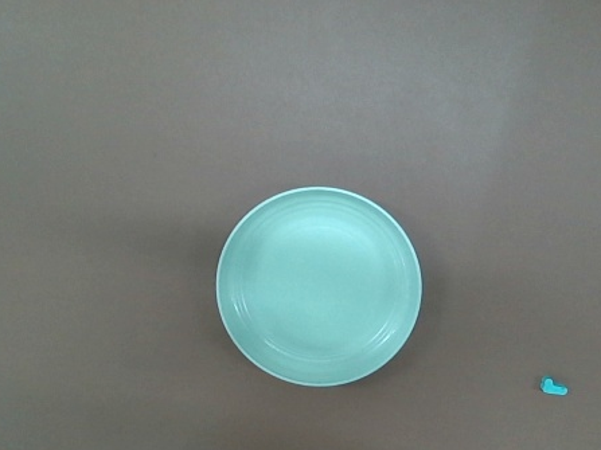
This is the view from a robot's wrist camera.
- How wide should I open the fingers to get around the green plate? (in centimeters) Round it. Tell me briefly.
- Somewhere near 20cm.
